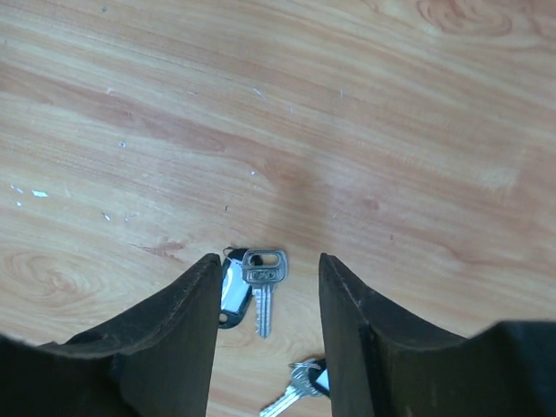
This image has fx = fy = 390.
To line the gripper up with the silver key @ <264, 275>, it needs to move 3 mm right.
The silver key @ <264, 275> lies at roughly 212 mm from the camera.
